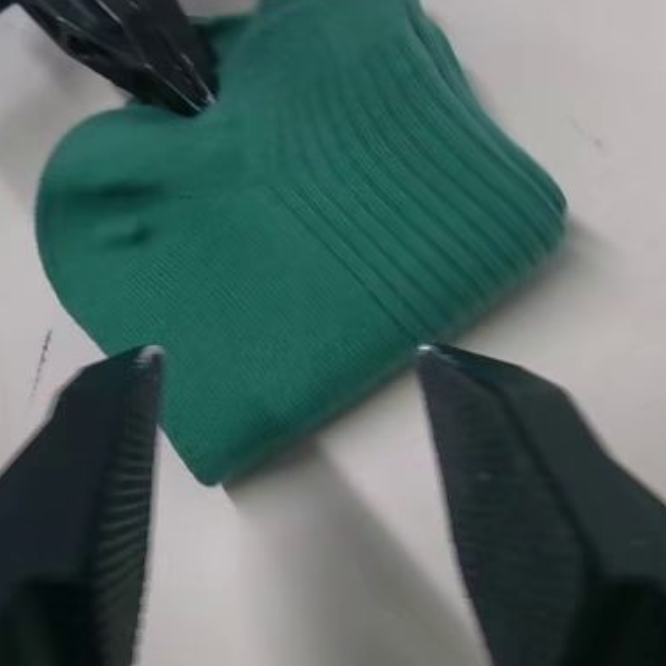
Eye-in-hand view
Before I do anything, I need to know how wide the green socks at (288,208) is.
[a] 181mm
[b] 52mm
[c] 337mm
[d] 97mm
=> [d] 97mm
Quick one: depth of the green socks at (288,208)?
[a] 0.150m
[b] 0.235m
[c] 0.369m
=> [a] 0.150m
